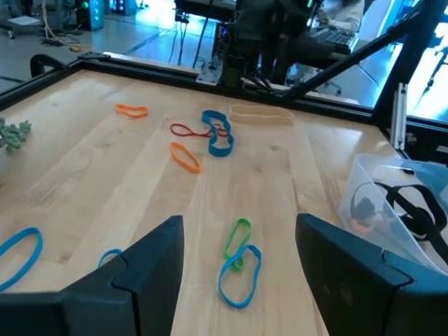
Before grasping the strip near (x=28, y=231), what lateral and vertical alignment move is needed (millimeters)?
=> left 189 / down 101
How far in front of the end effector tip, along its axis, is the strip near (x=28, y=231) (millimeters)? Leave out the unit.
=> 159
